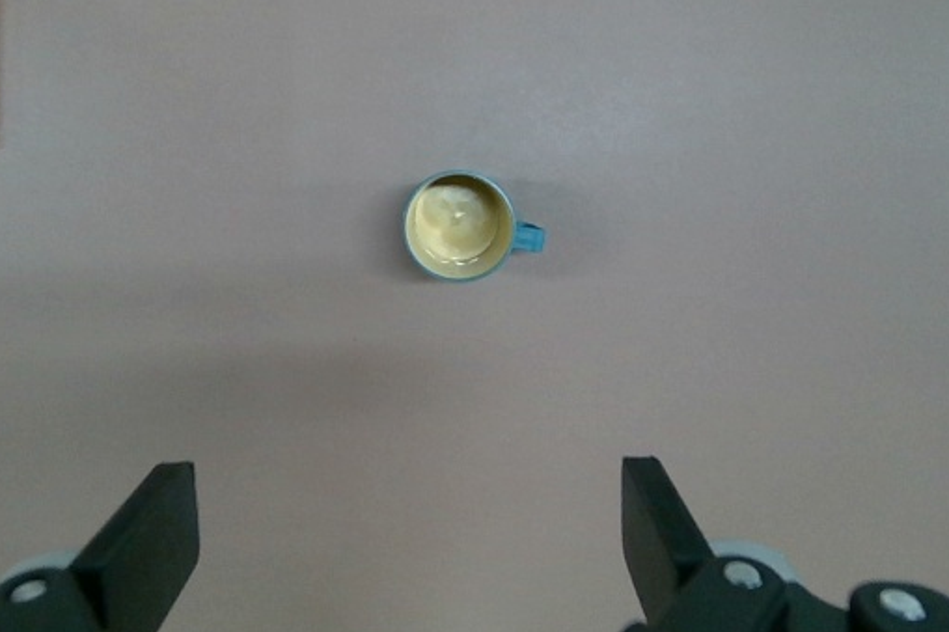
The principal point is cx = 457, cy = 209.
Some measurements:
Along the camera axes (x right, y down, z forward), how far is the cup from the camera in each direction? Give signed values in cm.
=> (0.5, 1.4, 61.8)
